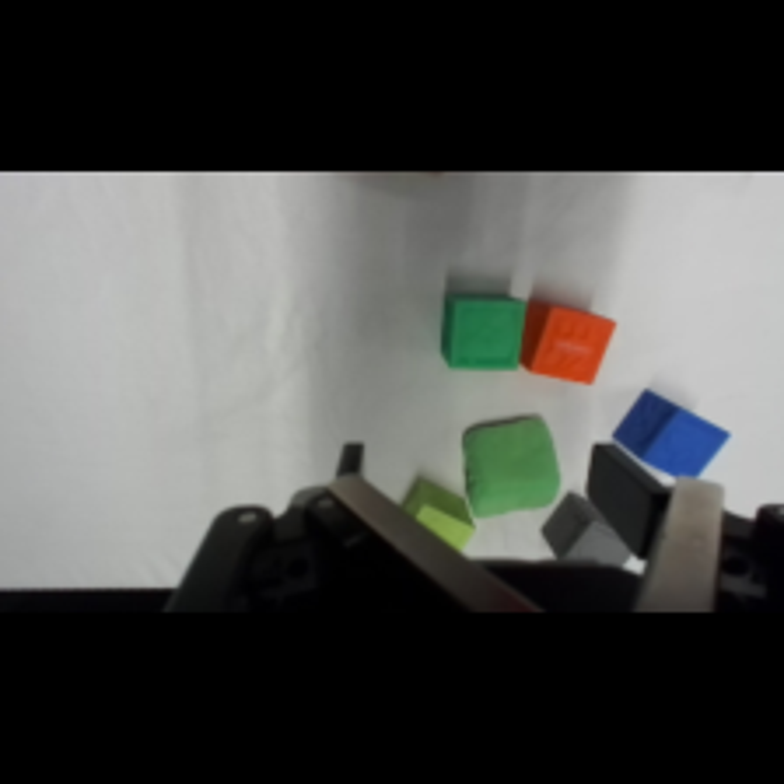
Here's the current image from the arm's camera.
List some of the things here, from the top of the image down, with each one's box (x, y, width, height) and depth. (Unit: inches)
- dark green cube: [441, 294, 84, 77]; 13.0 in
- orange cube: [522, 301, 94, 84]; 13.1 in
- blue cube: [612, 392, 120, 84]; 14.4 in
- light green soft cube: [466, 416, 94, 102]; 14.9 in
- light green soft cube: [402, 480, 74, 70]; 15.0 in
- gray cube: [542, 494, 88, 73]; 15.5 in

